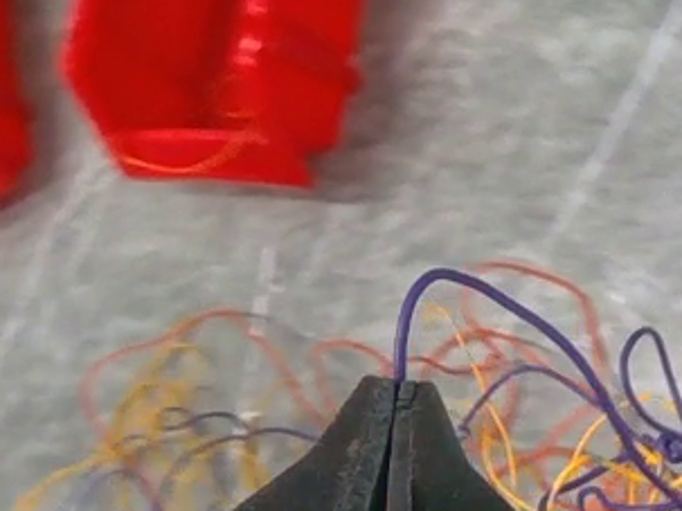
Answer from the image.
[request] checking depth order, the spot at <608, 305> or the spot at <111, 491> nearer the camera? Answer in a sentence.
[reply] Between the spot at <111, 491> and the spot at <608, 305>, the nearer to the camera turns out to be the spot at <608, 305>.
[request] What is the distance between the camera and the spot at <217, 39>? I need it in inches. Answer in a sentence.
[reply] Along the camera's viewing axis, the spot at <217, 39> is 20.7 inches out.
[request] Say how much deeper the spot at <187, 503> sits than the spot at <581, 433>. I need it in inches. Answer in a sentence.
[reply] With the spot at <581, 433> set to zero depth, the spot at <187, 503> sits at 4.3 inches.
[request] Compute the depth of the spot at <109, 426> in camera coordinates. I need it in inches. Answer in a sentence.
[reply] Along the camera's viewing axis, the spot at <109, 426> is 20.6 inches out.
[request] What distance separates the spot at <185, 228> from the camera? I need it in inches. Answer in a sentence.
[reply] The distance between the lens and the spot at <185, 228> is 20.4 inches.
